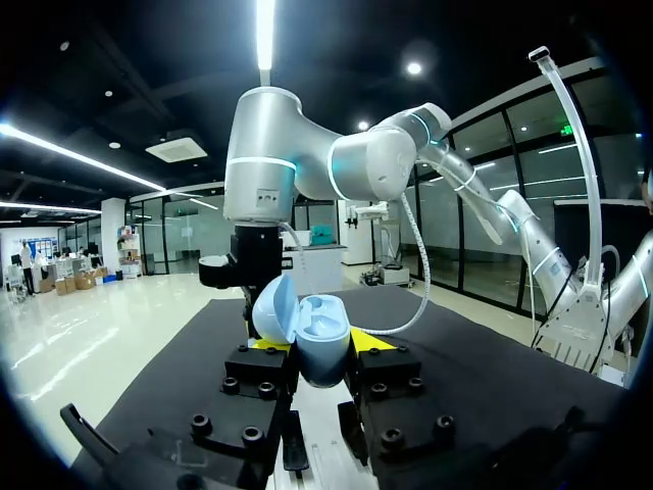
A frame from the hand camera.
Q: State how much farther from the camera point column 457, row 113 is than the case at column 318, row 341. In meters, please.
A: 2.38 metres
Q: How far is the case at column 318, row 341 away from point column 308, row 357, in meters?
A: 0.01 metres
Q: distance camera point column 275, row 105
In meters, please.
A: 0.22 metres
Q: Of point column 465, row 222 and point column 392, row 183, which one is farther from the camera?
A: Point column 465, row 222
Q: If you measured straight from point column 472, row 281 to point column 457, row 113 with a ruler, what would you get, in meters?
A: 2.58 metres
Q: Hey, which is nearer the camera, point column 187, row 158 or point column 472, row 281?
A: Point column 472, row 281
